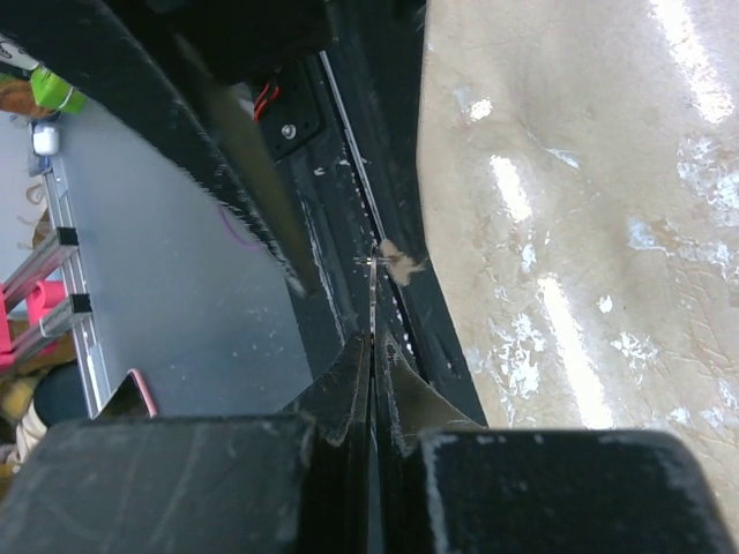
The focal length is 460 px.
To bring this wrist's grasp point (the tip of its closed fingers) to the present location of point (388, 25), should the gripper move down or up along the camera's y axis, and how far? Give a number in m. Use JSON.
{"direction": "up", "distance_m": 0.075}

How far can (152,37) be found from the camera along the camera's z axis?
3.59 inches

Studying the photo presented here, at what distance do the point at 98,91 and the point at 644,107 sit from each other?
0.965 ft

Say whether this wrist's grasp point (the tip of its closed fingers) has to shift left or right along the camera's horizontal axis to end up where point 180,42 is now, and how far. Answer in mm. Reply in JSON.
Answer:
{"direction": "left", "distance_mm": 43}

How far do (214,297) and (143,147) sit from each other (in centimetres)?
23.6

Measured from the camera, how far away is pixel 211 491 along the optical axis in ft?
0.100

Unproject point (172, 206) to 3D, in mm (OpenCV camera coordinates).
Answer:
(-250, -95, 548)

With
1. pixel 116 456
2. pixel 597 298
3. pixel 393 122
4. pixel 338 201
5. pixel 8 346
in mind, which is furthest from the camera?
pixel 8 346

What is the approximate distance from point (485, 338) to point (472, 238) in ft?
0.248

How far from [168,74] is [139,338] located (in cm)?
58.9

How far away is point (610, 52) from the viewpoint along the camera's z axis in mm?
284

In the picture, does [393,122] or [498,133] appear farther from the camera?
[498,133]

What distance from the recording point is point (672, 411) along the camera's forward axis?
272 mm

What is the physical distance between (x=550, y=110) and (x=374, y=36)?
0.244 meters

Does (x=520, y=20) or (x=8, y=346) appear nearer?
(x=520, y=20)

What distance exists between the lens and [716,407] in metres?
0.260

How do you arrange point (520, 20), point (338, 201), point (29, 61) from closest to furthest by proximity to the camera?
point (520, 20), point (338, 201), point (29, 61)

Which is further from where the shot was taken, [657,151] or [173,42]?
[657,151]

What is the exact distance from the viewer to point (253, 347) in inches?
18.65

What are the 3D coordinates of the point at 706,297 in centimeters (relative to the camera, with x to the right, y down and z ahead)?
(19.0, 0.8, 26.1)

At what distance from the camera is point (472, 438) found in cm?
3.3

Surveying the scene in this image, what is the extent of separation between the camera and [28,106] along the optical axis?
2.164ft

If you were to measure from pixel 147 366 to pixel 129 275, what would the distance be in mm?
126

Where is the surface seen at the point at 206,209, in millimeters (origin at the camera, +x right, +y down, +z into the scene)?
(-195, -84, 511)

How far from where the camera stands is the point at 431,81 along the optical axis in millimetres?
356

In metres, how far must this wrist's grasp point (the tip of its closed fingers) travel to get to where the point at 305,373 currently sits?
0.300

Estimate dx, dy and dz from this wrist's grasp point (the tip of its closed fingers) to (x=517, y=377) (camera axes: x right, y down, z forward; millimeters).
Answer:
(101, 50, 176)
